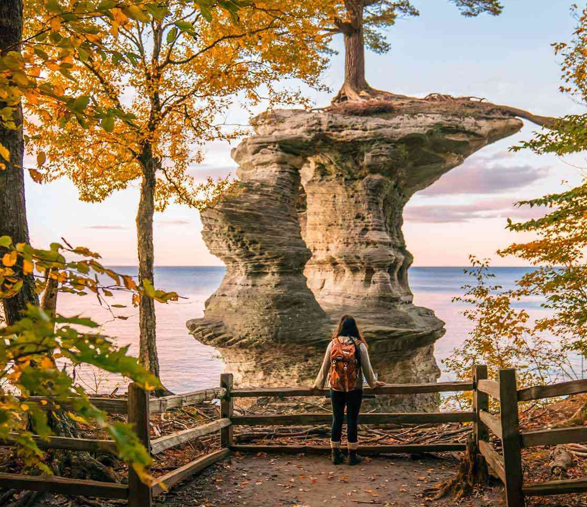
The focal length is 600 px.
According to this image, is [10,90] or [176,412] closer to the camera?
[10,90]

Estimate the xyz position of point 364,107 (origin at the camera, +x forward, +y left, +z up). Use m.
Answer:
(22.77, -2.74, 5.65)

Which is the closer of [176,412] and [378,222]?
[176,412]

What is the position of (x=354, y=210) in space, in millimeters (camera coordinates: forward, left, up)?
(23468, -2387, 1712)

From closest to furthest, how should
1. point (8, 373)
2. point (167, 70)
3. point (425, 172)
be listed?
point (8, 373)
point (167, 70)
point (425, 172)

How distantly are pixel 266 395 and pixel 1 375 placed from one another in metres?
6.84

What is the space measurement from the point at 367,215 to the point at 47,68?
70.1ft

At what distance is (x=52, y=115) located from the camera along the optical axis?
2897 millimetres

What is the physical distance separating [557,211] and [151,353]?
8865 millimetres

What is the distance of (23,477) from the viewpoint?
589 cm

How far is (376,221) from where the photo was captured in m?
23.3

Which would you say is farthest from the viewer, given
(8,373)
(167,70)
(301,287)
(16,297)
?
(301,287)

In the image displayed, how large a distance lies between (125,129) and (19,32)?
18.8ft

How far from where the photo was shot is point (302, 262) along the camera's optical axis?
20.7 meters

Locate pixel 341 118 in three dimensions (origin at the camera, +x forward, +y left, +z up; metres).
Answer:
(22.13, -1.79, 5.07)

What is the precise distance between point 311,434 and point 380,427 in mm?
1539

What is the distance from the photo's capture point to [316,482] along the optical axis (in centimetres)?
752

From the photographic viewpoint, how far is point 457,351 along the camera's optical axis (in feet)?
57.6

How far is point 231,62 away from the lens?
42.2 ft

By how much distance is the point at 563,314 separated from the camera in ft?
30.3

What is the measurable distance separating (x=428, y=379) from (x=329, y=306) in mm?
4884

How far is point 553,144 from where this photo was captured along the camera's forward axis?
909 cm

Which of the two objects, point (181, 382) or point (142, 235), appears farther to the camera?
point (181, 382)
